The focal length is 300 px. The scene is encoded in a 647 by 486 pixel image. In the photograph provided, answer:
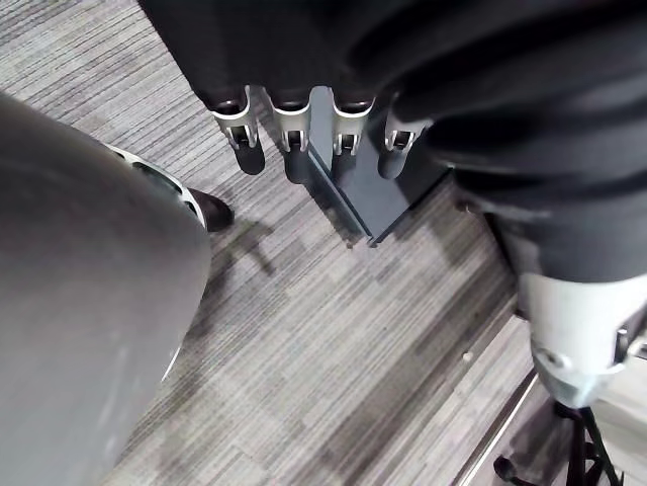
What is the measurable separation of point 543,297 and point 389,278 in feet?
2.11

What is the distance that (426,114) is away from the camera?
0.07 meters

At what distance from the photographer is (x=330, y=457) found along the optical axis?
70.6 cm

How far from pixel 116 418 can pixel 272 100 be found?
0.14 m

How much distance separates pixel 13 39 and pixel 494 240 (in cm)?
104.3

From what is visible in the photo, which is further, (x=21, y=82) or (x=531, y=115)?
(x=21, y=82)

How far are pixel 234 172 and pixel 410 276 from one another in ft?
1.53

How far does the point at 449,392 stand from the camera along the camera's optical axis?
33.01 inches

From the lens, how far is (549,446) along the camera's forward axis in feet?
3.67

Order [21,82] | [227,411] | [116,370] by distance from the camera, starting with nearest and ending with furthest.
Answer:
[116,370] < [21,82] < [227,411]

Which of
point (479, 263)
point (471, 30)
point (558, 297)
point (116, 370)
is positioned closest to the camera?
point (471, 30)

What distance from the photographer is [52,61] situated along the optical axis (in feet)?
1.46

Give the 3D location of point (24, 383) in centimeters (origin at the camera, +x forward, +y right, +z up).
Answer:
(8.3, -8.4, -3.6)

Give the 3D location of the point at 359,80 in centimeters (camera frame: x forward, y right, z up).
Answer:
(6.9, 0.6, 3.9)

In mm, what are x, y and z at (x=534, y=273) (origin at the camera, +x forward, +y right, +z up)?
(84, 55, -6)

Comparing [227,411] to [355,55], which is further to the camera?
[227,411]

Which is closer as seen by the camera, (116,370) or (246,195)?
(116,370)

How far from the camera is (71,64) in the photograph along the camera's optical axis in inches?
17.93

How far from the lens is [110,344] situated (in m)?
0.11

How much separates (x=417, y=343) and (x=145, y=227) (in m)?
0.75

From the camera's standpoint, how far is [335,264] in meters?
0.67

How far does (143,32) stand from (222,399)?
0.65 metres

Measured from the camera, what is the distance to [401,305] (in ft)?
2.45
